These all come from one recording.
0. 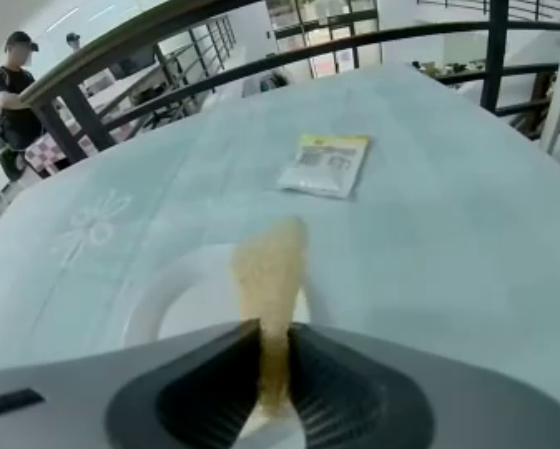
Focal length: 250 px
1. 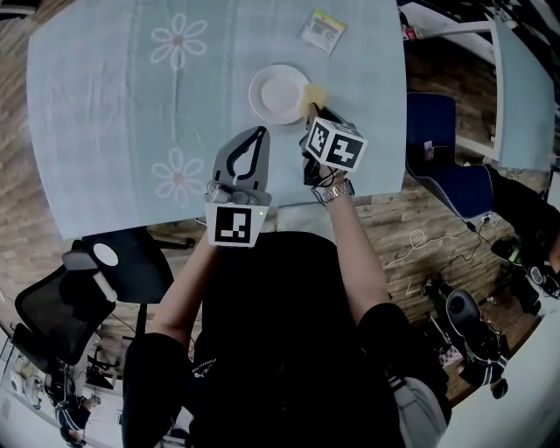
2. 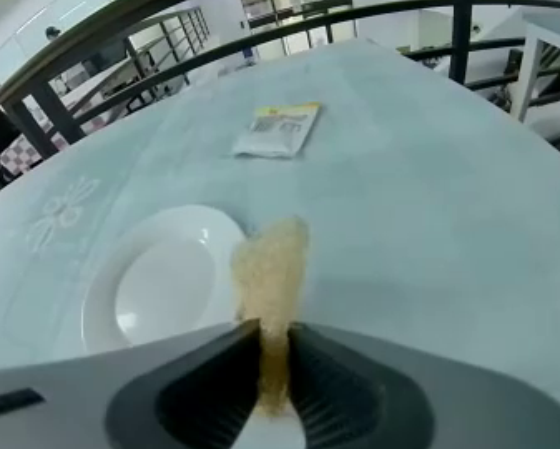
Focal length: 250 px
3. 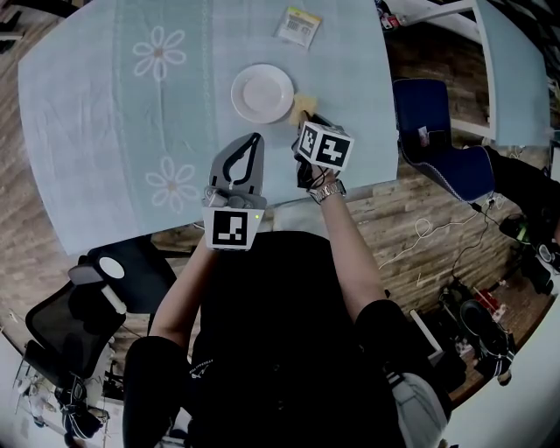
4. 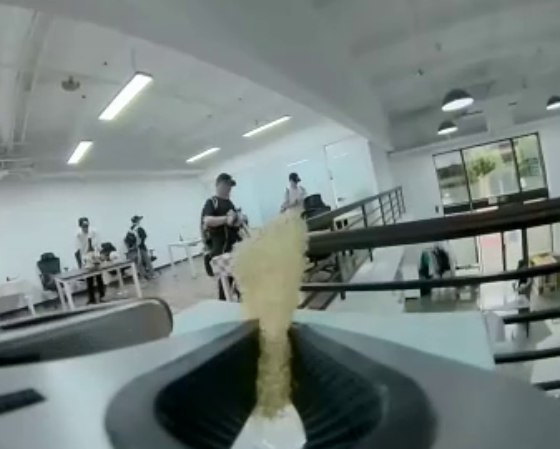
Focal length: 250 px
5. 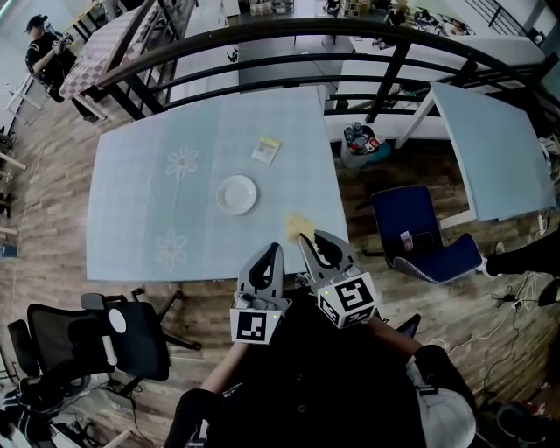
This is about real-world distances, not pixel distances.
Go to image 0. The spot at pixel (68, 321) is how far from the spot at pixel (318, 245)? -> 28.8 cm
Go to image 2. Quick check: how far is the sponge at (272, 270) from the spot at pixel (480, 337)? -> 12.5 cm
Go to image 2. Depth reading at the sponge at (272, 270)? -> 11.5 cm
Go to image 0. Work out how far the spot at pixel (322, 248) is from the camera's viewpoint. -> 21.3 cm
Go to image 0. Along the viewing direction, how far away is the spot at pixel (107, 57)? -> 51.9 cm
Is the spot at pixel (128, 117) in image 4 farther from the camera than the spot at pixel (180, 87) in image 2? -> yes
